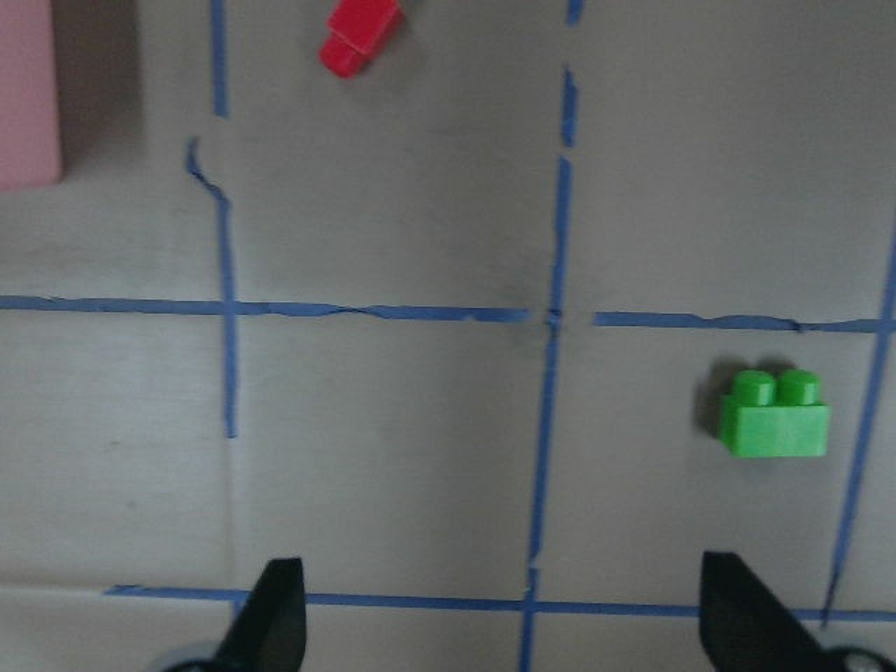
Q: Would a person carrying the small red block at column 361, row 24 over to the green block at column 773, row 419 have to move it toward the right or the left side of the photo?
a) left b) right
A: b)
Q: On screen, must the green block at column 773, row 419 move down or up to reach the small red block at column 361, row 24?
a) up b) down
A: a)
